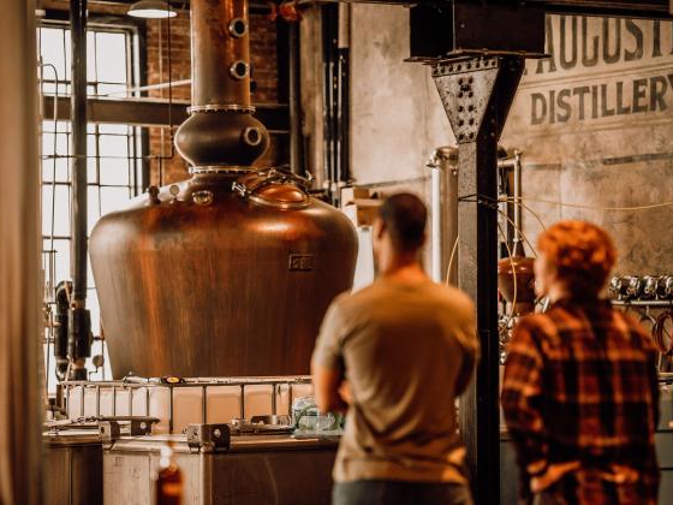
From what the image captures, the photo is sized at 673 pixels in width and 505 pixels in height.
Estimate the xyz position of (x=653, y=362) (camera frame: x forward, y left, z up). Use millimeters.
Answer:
(4194, -907, -315)

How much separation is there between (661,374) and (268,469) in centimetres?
366

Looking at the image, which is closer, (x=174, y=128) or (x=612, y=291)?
(x=612, y=291)

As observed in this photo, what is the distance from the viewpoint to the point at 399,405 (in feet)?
13.1

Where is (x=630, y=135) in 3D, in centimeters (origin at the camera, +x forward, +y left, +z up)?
(1255, -252, 100)

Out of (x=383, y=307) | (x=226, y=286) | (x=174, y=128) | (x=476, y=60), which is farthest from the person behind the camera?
(x=174, y=128)

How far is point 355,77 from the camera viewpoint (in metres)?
15.7

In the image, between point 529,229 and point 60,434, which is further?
point 529,229

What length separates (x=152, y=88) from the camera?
51.3ft

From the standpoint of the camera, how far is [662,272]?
39.7 ft

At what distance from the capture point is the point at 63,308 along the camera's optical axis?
510 inches

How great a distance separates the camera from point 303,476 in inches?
305

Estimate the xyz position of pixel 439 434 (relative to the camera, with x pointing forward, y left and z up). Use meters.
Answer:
(4.03, -0.28, -0.50)

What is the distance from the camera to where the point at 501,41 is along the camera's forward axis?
814 cm

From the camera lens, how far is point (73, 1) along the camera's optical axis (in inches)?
542

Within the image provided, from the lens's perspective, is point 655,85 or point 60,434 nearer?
point 60,434

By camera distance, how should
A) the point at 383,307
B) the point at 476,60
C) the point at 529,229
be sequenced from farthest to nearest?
the point at 529,229 → the point at 476,60 → the point at 383,307

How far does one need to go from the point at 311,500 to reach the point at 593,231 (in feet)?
13.1

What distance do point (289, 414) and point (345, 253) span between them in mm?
1896

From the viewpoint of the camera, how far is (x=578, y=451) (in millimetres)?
4033

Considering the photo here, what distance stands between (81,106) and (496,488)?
270 inches

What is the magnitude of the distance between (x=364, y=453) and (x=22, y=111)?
1295mm

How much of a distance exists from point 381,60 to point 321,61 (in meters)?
1.03
